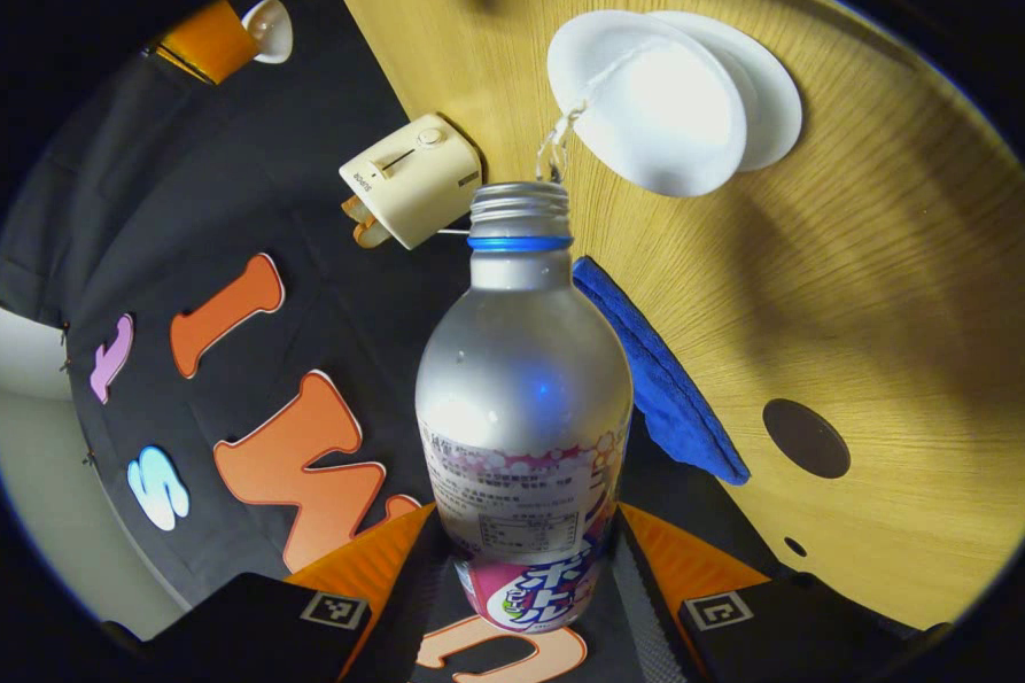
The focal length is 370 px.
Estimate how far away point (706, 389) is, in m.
0.356
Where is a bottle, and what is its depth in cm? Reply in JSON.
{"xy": [525, 388], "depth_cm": 8.4}
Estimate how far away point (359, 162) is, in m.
0.335
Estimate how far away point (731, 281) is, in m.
0.210
